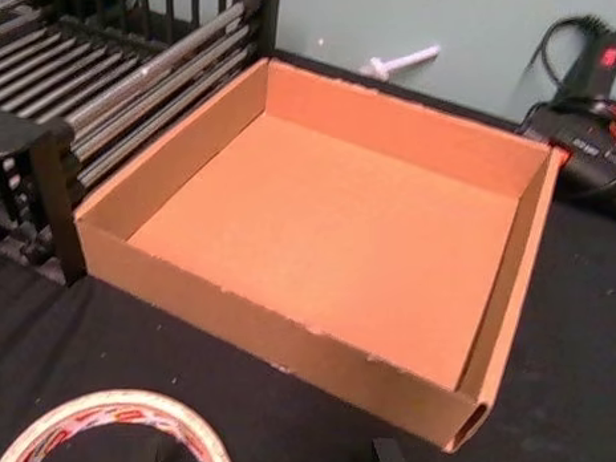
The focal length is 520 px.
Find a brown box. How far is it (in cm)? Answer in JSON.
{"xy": [345, 230], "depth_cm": 30.8}
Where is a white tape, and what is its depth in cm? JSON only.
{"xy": [113, 406], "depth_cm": 22.0}
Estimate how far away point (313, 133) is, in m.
0.375
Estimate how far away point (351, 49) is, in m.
0.444
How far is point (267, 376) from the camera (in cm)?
24.0
